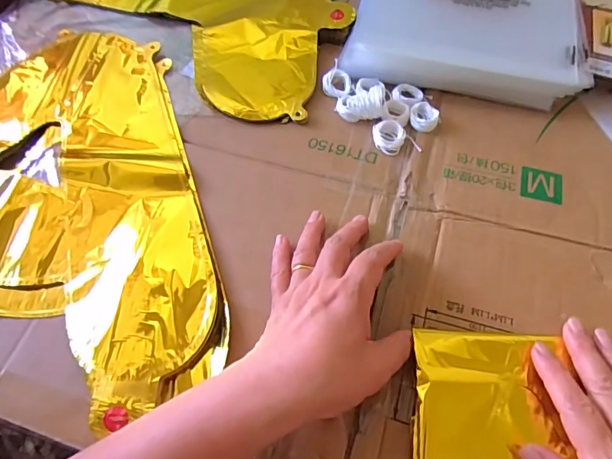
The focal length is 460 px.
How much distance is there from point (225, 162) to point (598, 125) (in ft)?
1.136

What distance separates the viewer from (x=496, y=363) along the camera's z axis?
1.035 ft

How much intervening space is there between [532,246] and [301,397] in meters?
0.225

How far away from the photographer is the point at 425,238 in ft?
1.217

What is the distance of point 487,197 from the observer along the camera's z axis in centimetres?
38.7

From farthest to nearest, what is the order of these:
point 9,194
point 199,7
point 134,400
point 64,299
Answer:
1. point 199,7
2. point 9,194
3. point 64,299
4. point 134,400

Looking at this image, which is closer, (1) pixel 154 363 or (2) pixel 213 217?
(1) pixel 154 363

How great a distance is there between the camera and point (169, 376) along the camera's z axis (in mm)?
321

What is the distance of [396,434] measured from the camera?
1.010ft

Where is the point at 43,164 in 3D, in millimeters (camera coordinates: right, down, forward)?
(-241, -61, 422)

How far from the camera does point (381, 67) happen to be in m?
0.448

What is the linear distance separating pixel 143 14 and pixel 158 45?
2.79 inches

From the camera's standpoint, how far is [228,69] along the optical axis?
47.0 centimetres

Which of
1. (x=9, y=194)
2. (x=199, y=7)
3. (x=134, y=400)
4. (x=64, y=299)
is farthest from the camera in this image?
(x=199, y=7)

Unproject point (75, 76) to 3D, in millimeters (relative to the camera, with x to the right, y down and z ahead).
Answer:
(-242, -161, 478)

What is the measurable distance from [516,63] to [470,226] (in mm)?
175

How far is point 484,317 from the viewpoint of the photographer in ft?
1.115

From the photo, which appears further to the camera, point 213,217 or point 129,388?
point 213,217

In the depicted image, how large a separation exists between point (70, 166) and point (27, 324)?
14.4cm

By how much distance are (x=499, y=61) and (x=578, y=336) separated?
0.259 m

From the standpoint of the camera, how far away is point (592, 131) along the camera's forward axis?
42.1 centimetres

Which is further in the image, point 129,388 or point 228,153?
point 228,153

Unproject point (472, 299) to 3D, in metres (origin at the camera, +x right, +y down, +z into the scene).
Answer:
(0.123, 0.051, 0.346)
